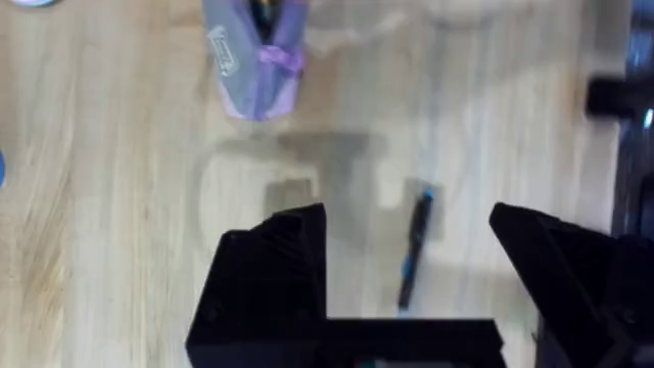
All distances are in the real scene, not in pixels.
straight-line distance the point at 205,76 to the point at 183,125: 6 centimeters
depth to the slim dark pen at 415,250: 40 centimeters
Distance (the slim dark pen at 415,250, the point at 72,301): 37 centimeters
